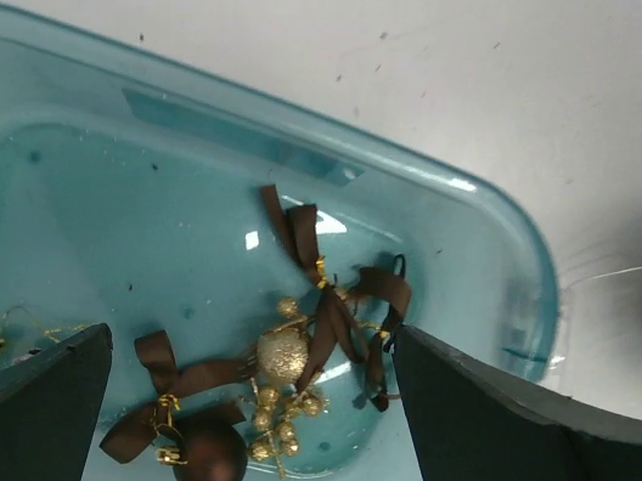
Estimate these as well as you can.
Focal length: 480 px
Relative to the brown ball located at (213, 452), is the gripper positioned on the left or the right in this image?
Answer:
right
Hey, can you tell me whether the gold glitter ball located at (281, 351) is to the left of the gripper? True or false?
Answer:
false
